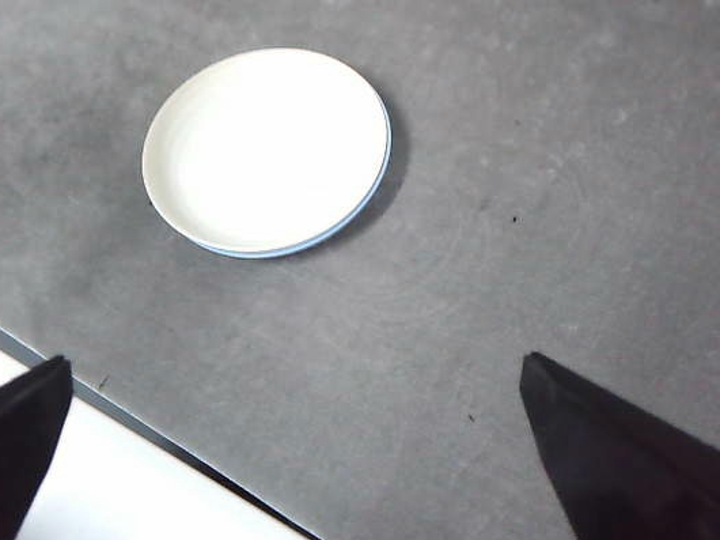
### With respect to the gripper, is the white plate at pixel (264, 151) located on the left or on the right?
The side of the gripper that the white plate is on is the left.

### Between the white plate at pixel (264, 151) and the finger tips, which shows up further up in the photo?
In the photo, the white plate at pixel (264, 151) appears further up.

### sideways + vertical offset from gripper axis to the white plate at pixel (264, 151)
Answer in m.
In the tool frame, pointing the fingers straight at the white plate at pixel (264, 151) calls for a shift of 0.027 m to the left and 0.057 m down.

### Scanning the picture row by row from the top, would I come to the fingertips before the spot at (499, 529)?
Yes.

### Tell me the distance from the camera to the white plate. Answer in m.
Measured from the camera, the white plate is 0.521 m away.

